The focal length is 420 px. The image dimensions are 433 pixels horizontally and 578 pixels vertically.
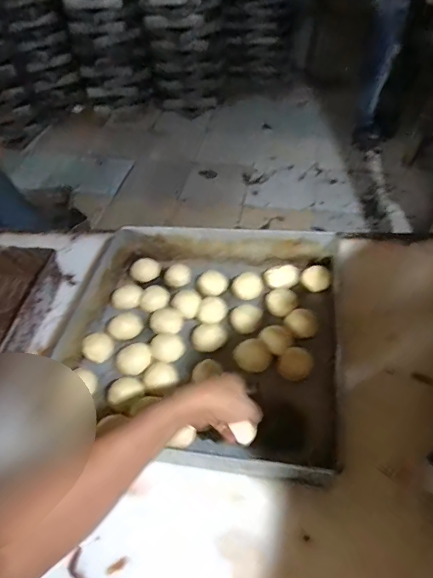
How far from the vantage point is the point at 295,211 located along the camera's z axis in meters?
2.221

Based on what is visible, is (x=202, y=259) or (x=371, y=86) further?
(x=371, y=86)

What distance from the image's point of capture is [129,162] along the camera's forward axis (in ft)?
8.539

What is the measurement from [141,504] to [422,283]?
595mm

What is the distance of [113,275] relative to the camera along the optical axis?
775 mm

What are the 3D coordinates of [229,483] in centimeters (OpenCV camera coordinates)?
(1.7, 24.5, 53.4)

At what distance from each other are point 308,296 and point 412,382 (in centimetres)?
21.0

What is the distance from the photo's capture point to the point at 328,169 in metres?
2.560

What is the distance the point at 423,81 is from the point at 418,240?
1927 mm

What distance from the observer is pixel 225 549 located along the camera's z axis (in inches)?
19.55

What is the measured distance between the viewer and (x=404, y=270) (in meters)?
0.791

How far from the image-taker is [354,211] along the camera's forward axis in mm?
2084

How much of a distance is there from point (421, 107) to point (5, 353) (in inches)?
96.98

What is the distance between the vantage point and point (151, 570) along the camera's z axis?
491 millimetres

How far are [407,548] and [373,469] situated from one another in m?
0.090

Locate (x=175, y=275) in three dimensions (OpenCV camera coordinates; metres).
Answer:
(-0.076, -0.025, 0.786)

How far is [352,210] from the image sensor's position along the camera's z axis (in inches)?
82.78

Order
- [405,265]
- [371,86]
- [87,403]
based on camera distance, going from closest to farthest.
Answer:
[87,403]
[405,265]
[371,86]

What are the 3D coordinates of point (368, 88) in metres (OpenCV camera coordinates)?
(0.875, -1.157, 2.451)

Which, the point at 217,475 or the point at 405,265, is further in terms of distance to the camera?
the point at 405,265

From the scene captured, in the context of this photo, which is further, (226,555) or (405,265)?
(405,265)

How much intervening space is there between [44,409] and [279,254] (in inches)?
18.46

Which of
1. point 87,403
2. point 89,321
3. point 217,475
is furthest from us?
point 89,321
